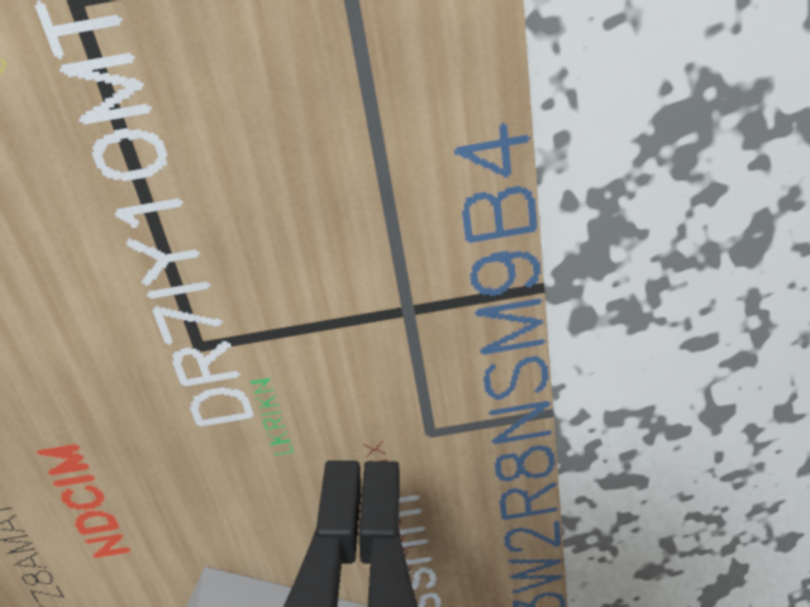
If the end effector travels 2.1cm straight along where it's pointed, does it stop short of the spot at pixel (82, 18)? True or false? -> true
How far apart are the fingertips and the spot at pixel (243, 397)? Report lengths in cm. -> around 4cm
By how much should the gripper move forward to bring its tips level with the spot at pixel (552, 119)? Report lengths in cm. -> around 4cm
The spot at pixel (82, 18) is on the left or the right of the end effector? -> left
